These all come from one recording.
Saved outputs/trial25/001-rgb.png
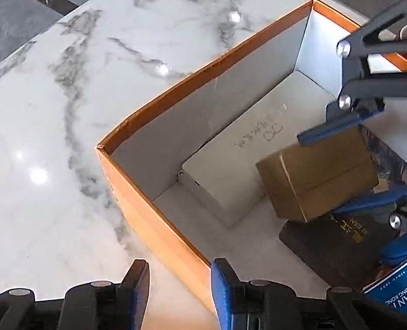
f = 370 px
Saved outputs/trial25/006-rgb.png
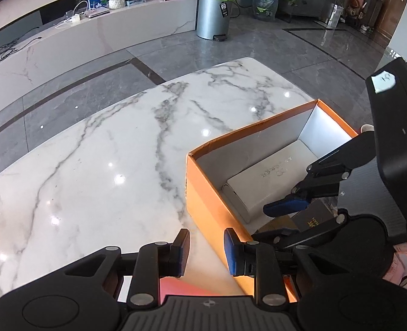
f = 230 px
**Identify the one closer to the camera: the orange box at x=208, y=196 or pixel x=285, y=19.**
The orange box at x=208, y=196

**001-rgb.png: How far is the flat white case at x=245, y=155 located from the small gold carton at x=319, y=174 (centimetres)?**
9.2 cm

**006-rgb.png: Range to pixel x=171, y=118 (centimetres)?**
39.3 cm

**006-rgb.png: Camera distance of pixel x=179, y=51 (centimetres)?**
137.4 cm

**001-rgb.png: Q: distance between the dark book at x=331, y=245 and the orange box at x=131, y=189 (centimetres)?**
15.3 cm

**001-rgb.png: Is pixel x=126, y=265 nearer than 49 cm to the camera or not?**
Yes

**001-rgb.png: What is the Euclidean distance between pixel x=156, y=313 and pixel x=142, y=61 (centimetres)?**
25.8 cm

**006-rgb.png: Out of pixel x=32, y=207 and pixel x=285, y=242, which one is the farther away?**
Pixel x=32, y=207

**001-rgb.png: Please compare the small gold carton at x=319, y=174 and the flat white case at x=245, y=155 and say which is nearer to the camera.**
The small gold carton

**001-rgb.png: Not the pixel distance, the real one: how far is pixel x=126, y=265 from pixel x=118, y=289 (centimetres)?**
18.4 cm

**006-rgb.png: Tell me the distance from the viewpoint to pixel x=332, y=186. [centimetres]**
16.3 cm

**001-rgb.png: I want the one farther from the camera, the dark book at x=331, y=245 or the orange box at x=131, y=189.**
The dark book

